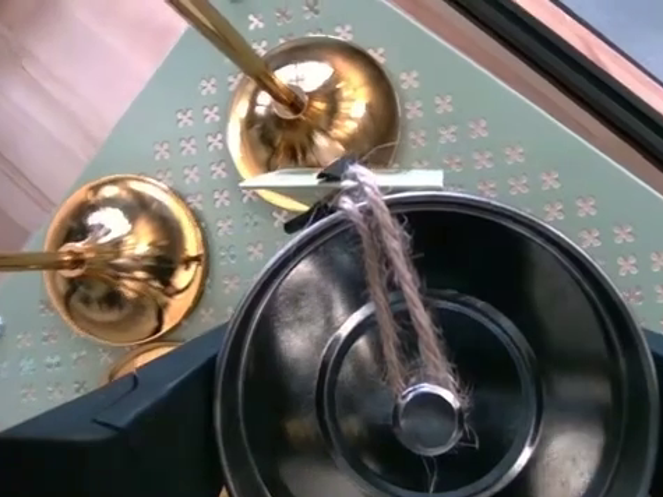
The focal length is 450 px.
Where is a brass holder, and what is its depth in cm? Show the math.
Position in the image: (120, 260)
Edges: (53, 220), (108, 344)
Span in the image = sqrt((108 - 53)^2 + (344 - 220)^2) = 136 px
Real span: about 5.4 cm
Depth = focal length * real span / span in the image = 450 * 5.4 / 136 = 17.9 cm
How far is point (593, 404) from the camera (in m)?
0.075
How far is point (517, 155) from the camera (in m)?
0.165
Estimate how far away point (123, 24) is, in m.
0.353
